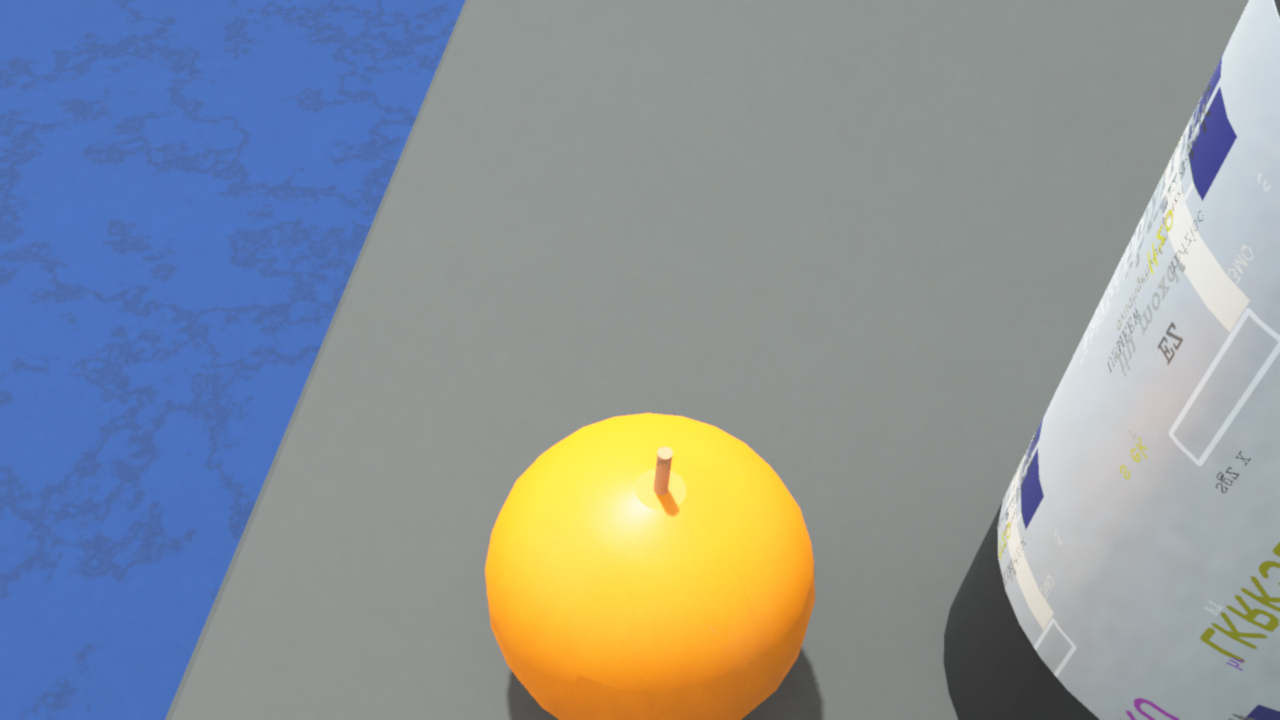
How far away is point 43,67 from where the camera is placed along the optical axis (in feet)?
4.454

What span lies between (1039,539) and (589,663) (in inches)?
2.99

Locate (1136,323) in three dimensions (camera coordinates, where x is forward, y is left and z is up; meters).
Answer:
(0.164, -0.068, 0.005)

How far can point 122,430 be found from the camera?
103.0cm

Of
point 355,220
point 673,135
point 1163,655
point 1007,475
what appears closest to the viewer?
point 1163,655

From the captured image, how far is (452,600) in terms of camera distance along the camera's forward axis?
247 millimetres

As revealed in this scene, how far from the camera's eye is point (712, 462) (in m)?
0.207

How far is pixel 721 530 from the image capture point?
0.650ft

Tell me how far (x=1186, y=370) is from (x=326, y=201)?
1.164 meters

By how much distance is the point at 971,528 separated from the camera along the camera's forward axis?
267 mm

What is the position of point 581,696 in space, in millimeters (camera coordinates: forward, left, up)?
(199, 10, -56)

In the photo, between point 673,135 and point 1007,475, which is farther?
point 673,135

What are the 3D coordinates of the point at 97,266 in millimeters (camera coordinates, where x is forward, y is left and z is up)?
(1157, 523, 90)

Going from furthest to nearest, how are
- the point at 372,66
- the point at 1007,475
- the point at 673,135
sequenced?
1. the point at 372,66
2. the point at 673,135
3. the point at 1007,475

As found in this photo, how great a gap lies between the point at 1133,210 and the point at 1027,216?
0.032 metres

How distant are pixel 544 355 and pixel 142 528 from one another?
784mm

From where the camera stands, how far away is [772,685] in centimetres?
20.9

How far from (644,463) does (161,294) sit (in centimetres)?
104.0

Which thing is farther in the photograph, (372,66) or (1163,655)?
(372,66)

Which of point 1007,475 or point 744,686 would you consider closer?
point 744,686

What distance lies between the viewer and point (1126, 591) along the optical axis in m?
0.177

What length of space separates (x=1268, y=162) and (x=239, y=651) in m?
0.198

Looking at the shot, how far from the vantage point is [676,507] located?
0.652 ft
